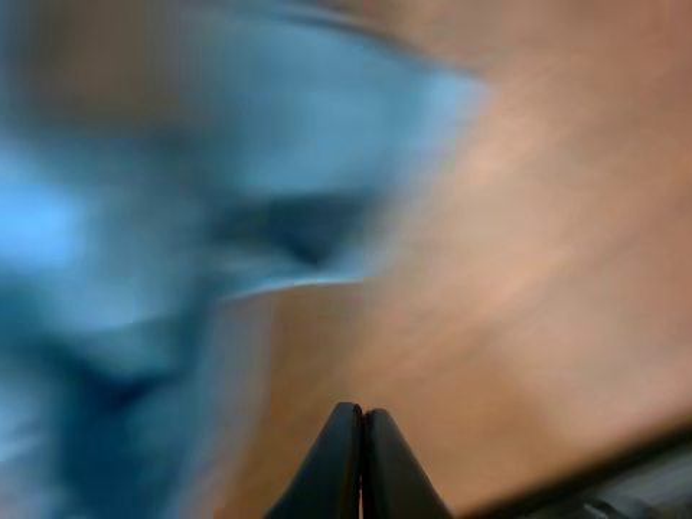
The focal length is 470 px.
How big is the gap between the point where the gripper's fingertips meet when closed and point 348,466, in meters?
0.03

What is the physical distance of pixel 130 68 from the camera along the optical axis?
0.13 meters

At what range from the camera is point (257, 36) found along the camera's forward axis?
0.13 metres

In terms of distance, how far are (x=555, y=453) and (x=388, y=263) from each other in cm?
21.1

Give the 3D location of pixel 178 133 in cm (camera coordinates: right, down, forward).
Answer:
(-5.0, -3.8, 14.3)

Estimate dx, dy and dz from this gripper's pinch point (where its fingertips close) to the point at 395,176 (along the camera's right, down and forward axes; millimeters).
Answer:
(14, -63, 67)

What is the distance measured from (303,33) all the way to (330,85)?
0.02 meters

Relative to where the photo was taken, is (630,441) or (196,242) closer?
(196,242)

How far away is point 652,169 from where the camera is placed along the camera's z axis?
0.559 ft

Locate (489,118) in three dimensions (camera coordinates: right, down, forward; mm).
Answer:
(47, -46, 152)

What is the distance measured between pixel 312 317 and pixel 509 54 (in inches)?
4.88

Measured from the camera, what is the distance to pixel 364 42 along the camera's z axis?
133 mm

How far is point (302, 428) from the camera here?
251 millimetres

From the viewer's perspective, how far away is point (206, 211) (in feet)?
0.53

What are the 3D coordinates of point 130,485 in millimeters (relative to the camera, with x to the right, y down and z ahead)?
(-109, 114, 240)

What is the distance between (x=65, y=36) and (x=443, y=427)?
0.25 m

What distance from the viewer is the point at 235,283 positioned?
0.18 metres

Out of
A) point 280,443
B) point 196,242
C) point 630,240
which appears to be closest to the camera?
point 196,242

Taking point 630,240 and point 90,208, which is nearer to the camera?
point 90,208

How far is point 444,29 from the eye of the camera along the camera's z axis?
0.437 feet

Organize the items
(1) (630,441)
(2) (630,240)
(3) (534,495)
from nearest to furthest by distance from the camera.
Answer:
1. (2) (630,240)
2. (1) (630,441)
3. (3) (534,495)

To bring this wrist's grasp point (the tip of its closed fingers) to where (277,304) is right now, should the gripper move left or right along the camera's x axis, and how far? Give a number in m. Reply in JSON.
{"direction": "left", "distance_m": 0.031}

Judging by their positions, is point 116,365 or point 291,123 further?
point 116,365

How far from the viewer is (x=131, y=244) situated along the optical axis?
165 mm

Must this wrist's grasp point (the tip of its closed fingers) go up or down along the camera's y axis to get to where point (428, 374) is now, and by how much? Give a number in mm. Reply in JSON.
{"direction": "down", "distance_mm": 24}

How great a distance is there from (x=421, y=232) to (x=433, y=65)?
0.203ft

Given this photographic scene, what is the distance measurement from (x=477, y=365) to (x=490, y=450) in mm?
90
